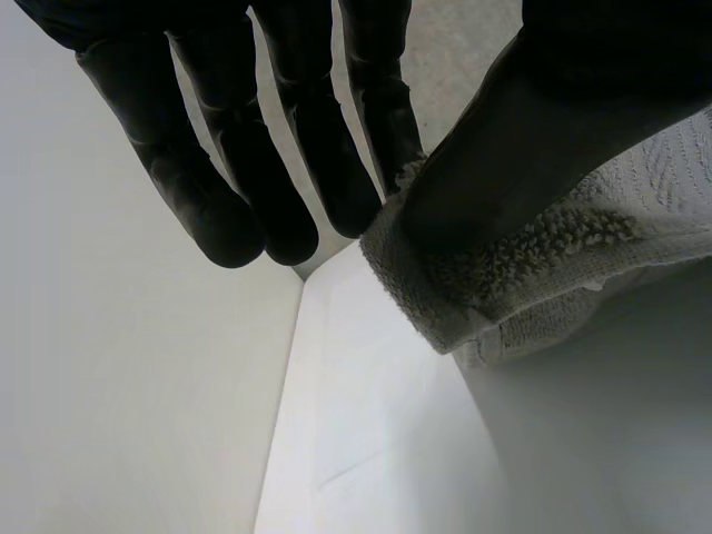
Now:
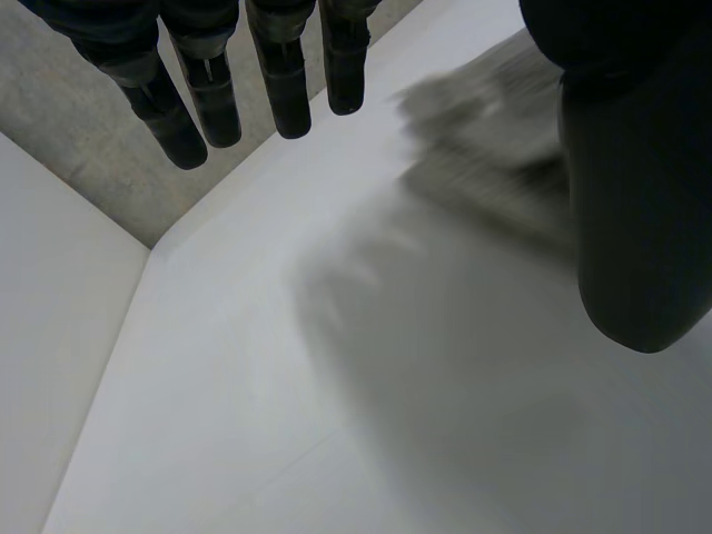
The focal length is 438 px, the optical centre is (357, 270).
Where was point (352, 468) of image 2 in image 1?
[483, 413]
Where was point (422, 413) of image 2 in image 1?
[520, 392]
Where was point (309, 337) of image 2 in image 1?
[455, 354]
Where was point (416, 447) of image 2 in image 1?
[516, 405]
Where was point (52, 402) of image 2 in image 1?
[266, 376]
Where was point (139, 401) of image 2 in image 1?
[329, 381]
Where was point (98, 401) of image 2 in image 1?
[289, 380]
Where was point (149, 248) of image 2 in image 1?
[303, 280]
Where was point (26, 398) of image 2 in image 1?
[255, 370]
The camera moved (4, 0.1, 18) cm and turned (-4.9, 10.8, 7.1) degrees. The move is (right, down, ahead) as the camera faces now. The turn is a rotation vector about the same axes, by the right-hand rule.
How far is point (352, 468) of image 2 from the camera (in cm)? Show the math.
Same point in image 1: (483, 413)
Lens distortion: small
Without the rotation = (483, 413) rotated by (4.9, -10.8, -7.1) degrees = (409, 357)
Shift in y = 357 - 468 = -111 px
Pixels from centre = 357 - 270 = 87 px
Depth = (focal length * move down - pixels from centre * move ahead) / shift = (438 * 0.1 - 87 * 18) / (-111) = (43.8 - 1566) / (-111) = -1522.2 / (-111) = 13.7 cm
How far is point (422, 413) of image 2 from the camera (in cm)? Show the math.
Same point in image 1: (520, 392)
Lens distortion: small
Without the rotation = (520, 392) rotated by (4.9, -10.8, -7.1) degrees = (440, 333)
Shift in y = 333 - 413 = -80 px
Pixels from centre = 333 - 270 = 63 px
Depth = (focal length * move down - pixels from centre * move ahead) / shift = (438 * 0.1 - 63 * 18) / (-80) = (43.8 - 1134) / (-80) = -1090.2 / (-80) = 13.6 cm
